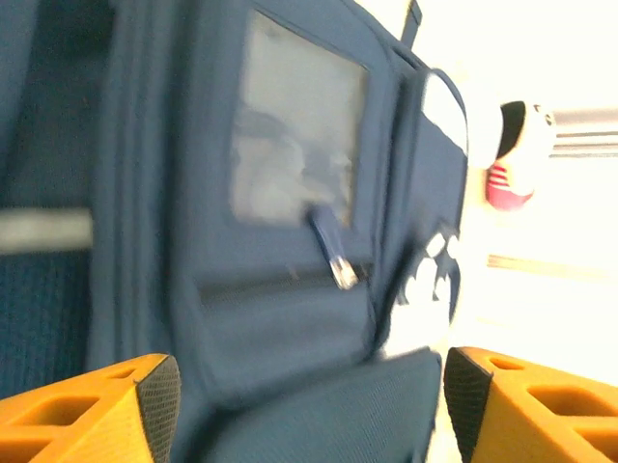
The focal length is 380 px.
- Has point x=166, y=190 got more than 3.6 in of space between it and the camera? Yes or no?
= yes
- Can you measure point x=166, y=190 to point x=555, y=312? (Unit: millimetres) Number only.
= 752
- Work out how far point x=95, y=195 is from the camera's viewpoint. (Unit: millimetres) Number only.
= 108
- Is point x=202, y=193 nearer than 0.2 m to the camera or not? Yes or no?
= yes
